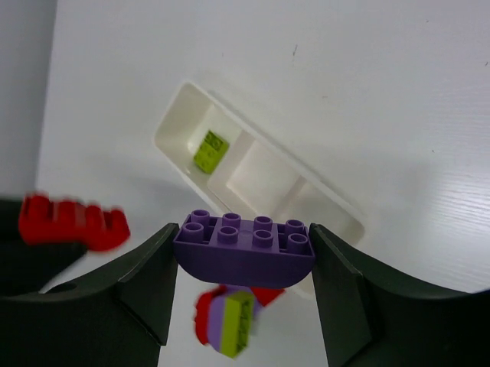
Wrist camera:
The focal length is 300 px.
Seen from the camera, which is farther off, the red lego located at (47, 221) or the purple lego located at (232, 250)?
The red lego

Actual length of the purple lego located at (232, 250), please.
6.1 cm

